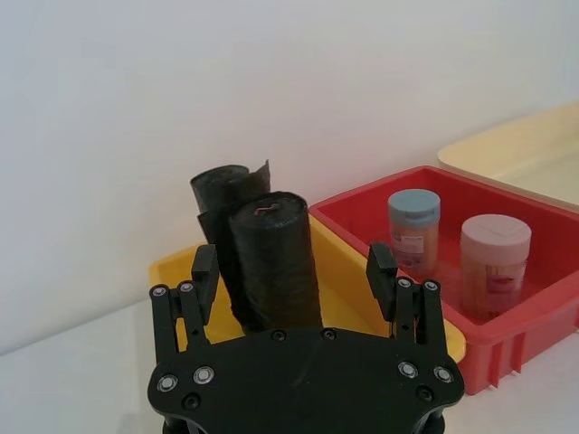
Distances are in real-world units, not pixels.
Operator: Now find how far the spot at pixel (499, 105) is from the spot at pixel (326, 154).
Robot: Approximately 33.4 centimeters.
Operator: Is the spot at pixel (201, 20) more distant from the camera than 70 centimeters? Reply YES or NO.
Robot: NO.
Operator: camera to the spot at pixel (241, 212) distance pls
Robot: Somewhere near 21.3 centimeters.
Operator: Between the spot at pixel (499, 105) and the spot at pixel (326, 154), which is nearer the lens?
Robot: The spot at pixel (326, 154) is nearer.
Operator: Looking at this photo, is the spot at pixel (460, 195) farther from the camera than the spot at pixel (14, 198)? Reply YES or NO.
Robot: YES.
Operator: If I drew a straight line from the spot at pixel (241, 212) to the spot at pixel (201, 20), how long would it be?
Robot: My estimate is 25.8 centimeters.
